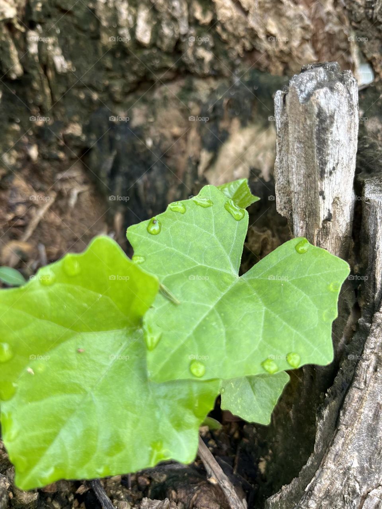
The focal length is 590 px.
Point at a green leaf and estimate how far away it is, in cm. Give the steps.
Pixel: (234, 302)
Endpoints: (127, 236), (330, 337)
Span in the image = sqrt((330 - 127)**2 + (337 - 236)**2) = 227 px
Actual span ~ 6.6 cm
Depth = focal length * actual span / span in the image = 590 * 6.6 / 227 = 17.2 cm
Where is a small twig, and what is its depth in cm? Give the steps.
Pixel: (38, 217)
Endpoints: (22, 241), (55, 192)
Span in the image = sqrt((55 - 22)**2 + (241 - 192)**2) = 59 px
Actual span ~ 3.1 cm
Depth = focal length * actual span / span in the image = 590 * 3.1 / 59 = 31.0 cm
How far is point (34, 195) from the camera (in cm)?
30.4
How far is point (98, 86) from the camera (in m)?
0.278
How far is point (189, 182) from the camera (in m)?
0.287
